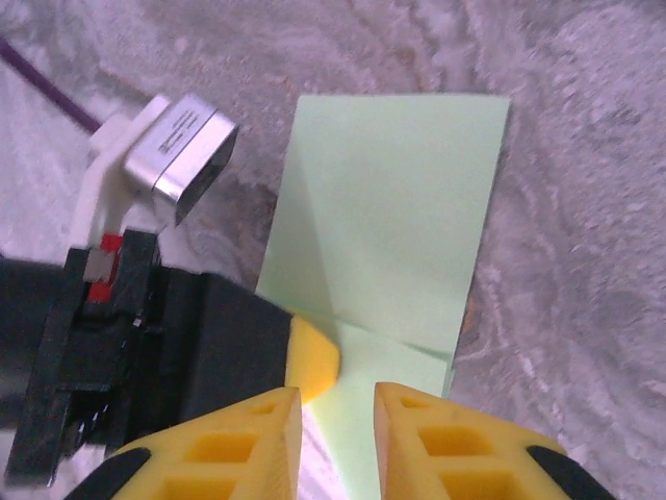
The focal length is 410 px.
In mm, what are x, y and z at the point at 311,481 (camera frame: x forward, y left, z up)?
(181, 10, -104)

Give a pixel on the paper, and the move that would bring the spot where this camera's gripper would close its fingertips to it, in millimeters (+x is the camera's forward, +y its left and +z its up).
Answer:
[395,208], offset (77, -25, 53)

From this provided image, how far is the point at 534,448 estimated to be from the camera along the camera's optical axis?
2.45 inches

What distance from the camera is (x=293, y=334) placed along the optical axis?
0.148 m

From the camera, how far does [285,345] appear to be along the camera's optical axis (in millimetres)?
146

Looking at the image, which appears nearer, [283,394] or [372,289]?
[283,394]

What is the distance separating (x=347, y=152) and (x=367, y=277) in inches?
2.25

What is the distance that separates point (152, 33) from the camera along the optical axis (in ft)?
0.858

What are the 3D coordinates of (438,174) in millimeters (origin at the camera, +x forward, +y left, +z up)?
(162, -42, 30)

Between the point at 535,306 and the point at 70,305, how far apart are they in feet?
0.476

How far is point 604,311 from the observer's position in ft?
0.433

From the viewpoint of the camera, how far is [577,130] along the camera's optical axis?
0.139m

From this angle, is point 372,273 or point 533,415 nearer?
point 533,415

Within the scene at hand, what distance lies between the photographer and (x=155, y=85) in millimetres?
256

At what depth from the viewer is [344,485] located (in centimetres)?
17.3

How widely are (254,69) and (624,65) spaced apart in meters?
0.165

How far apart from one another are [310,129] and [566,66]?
107mm

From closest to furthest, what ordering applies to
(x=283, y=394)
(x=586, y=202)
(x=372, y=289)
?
(x=283, y=394)
(x=586, y=202)
(x=372, y=289)
